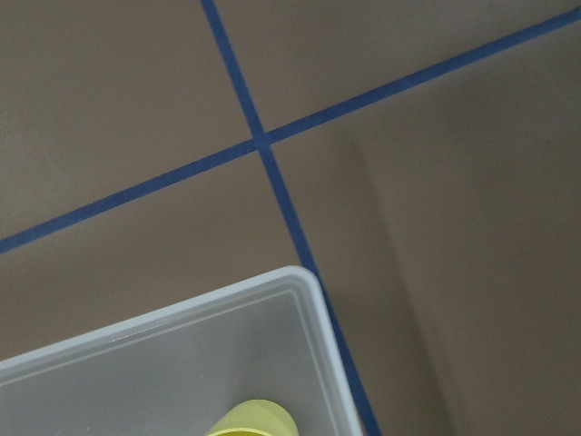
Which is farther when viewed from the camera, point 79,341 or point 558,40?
point 558,40

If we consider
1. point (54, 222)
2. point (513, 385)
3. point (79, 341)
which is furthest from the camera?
point (54, 222)

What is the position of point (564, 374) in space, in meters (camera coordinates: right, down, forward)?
(0.194, 0.109, 0.298)

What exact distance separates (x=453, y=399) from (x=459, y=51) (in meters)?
0.257

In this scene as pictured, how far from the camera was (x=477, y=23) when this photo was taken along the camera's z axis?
12.74 inches

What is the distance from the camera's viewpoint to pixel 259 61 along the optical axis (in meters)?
0.327

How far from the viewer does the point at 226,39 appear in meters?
0.329

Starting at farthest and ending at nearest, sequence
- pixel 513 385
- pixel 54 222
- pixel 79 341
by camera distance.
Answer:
pixel 54 222, pixel 513 385, pixel 79 341

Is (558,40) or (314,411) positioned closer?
(314,411)

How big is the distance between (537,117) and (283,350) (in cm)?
25.6

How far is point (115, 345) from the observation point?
0.308 m

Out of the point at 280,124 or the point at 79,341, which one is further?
the point at 280,124

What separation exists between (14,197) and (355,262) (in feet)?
0.865

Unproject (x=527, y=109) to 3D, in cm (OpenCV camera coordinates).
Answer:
(17.8, -8.3, 31.6)

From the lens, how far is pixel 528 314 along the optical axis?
0.302 m

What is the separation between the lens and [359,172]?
1.037 ft

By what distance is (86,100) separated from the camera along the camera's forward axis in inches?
12.93

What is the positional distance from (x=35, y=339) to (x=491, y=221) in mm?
348

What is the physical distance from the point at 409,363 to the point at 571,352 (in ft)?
0.377

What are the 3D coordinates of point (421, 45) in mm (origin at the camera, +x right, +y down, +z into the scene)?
(100, -134, 323)

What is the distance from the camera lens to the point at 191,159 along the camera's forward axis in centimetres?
32.1

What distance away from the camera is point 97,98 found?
1.077 ft

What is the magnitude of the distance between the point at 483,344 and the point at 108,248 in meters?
0.283
